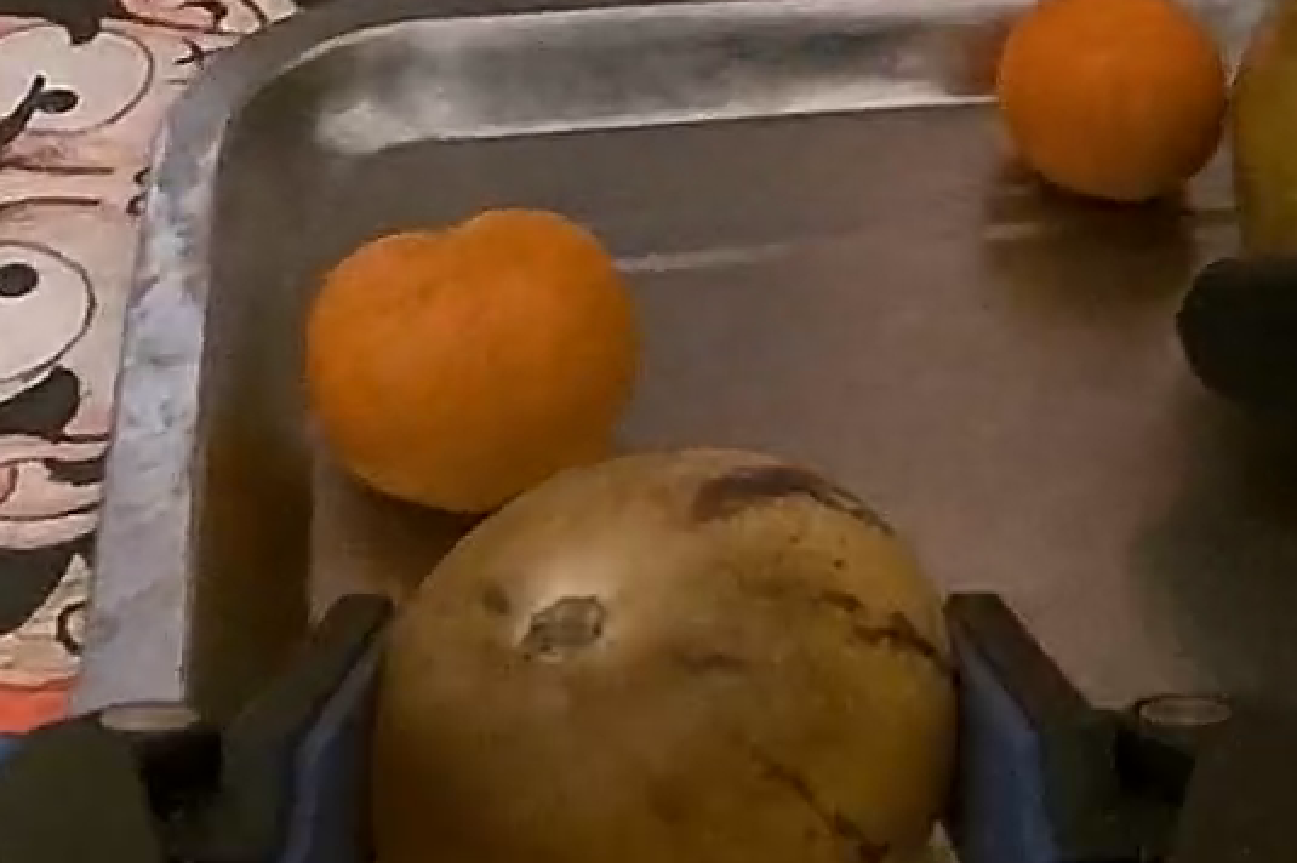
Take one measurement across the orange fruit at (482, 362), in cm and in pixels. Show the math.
Physical size ≈ 3.7 cm
Endpoints: (308, 404), (636, 327)
Apparent size = √((636 − 308)² + (404 − 327)²) = 337 px
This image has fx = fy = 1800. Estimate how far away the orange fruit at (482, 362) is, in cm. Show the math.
Depth = focal length × physical size ÷ apparent size = 1800 × 3.7 ÷ 337 = 19.8 cm
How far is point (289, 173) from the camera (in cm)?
24.4
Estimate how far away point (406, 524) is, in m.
0.20
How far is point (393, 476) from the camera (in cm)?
19.0
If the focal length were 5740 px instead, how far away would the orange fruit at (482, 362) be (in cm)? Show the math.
Depth = focal length × physical size ÷ apparent size = 5740 × 3.7 ÷ 337 = 63.0 cm
